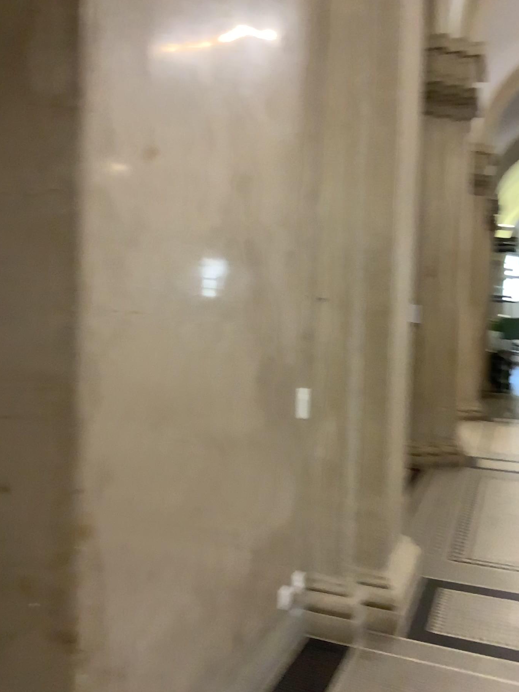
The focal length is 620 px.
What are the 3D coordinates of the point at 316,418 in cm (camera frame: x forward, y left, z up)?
(302, -28, -36)

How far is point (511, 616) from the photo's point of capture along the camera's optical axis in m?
3.32

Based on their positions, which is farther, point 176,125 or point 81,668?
point 176,125

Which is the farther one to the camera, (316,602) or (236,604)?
(316,602)

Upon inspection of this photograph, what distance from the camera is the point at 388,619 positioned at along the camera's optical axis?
309 cm

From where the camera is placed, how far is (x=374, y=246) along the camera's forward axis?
3.13m

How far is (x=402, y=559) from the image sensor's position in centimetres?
325

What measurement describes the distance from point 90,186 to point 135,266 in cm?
25

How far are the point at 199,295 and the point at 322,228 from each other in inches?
49.7

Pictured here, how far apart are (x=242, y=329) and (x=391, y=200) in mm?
1367

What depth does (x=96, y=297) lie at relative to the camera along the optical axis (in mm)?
1466

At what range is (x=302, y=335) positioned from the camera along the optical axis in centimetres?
284

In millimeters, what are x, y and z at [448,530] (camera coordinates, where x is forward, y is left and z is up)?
(4604, -1422, -1384)

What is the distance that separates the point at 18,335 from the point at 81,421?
25 centimetres

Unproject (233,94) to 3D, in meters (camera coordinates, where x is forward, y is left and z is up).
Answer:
(2.10, 0.09, 0.86)

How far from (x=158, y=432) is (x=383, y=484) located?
5.82 feet

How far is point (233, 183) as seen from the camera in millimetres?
2121

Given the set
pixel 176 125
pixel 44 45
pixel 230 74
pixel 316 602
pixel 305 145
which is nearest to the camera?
pixel 44 45

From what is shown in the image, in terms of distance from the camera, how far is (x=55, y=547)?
1.45 m

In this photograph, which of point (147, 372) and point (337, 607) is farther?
point (337, 607)

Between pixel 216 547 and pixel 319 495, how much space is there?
3.43 feet

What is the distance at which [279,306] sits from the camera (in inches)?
101

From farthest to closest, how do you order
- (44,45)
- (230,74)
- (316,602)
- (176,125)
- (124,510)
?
(316,602) > (230,74) > (176,125) > (124,510) > (44,45)
